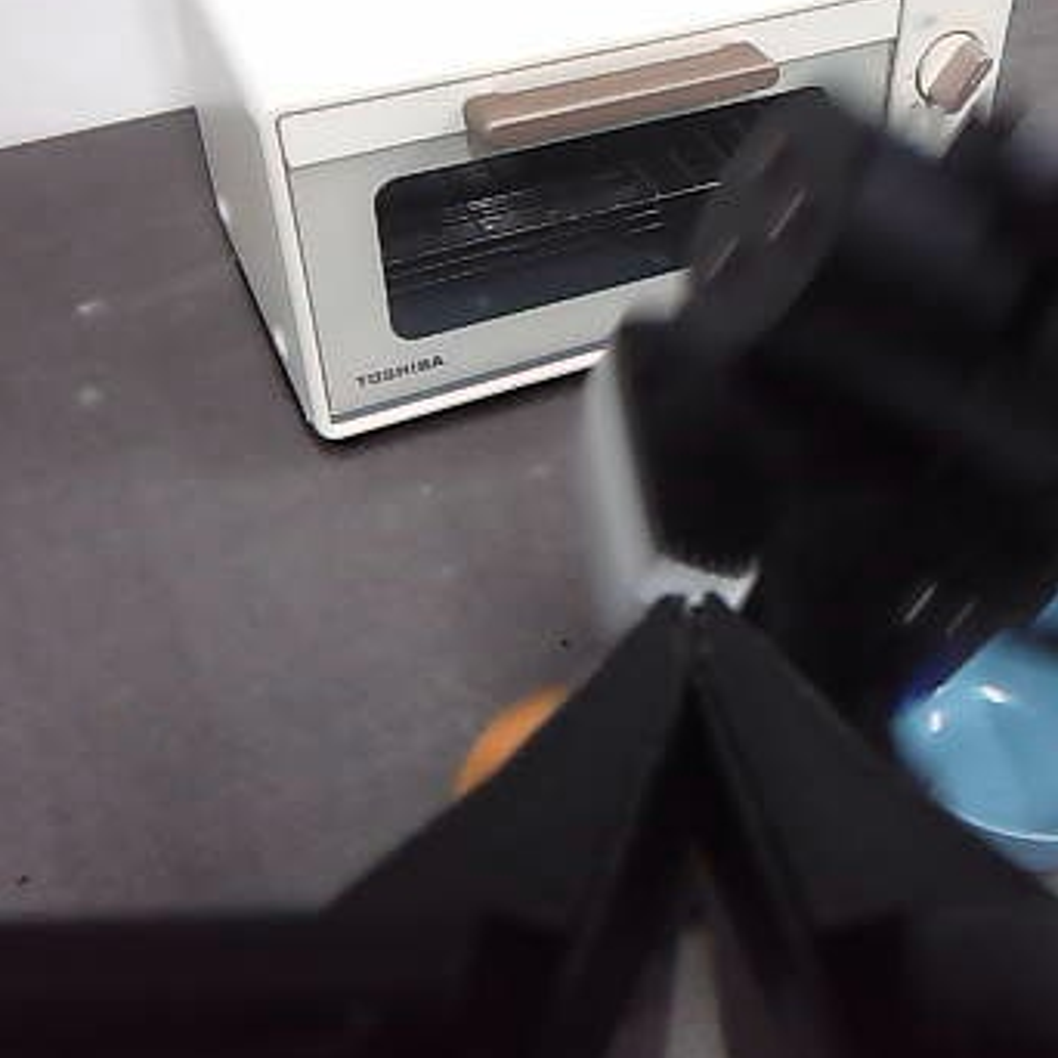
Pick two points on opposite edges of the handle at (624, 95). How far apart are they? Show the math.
True size ≈ 13.4 cm
Edges: (469, 126), (776, 66)
Apparent size = √((776 - 469)² + (126 - 66)²) = 313 px
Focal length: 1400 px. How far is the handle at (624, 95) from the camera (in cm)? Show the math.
Distance from the camera = focal length · true size / apparent size = 1400 · 13.4 / 313 = 59.9 cm
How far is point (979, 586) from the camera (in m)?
0.297
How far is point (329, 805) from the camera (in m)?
0.536
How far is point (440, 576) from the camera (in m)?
0.624
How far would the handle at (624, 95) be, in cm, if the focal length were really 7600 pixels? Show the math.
Distance from the camera = focal length · true size / apparent size = 7600 · 13.4 / 313 = 325.4 cm
